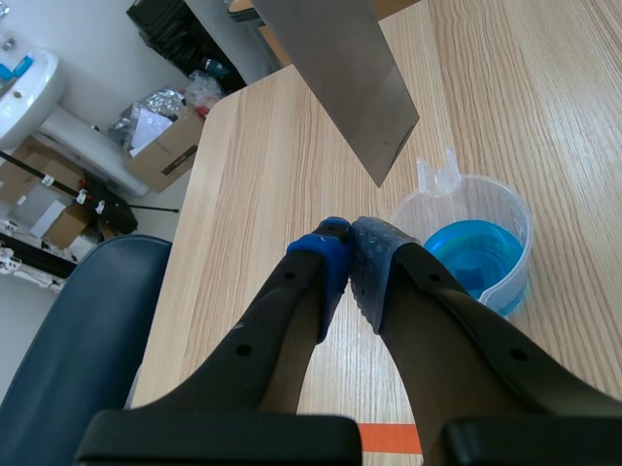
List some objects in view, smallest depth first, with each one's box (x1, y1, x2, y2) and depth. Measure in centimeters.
1. clear plastic measuring cup: [393, 150, 534, 316]; 29.2 cm
2. dark blue chair: [0, 235, 171, 466]; 49.4 cm
3. white pedestal sink: [0, 49, 149, 196]; 167.1 cm
4. cardboard box: [0, 137, 85, 204]; 187.6 cm
5. cardboard box: [30, 200, 95, 249]; 191.0 cm
6. clear plastic bag: [184, 71, 225, 117]; 203.9 cm
7. clear plastic bag: [107, 87, 185, 150]; 204.5 cm
8. cardboard box: [125, 107, 204, 192]; 205.6 cm

